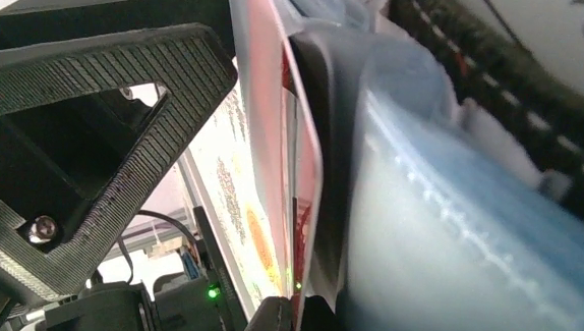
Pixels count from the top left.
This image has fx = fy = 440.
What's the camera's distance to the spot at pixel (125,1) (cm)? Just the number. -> 12.1
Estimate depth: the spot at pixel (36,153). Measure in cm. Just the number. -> 11.2
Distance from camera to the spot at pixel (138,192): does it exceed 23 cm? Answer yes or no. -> No.
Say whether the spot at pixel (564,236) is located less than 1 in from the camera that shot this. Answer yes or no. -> No.
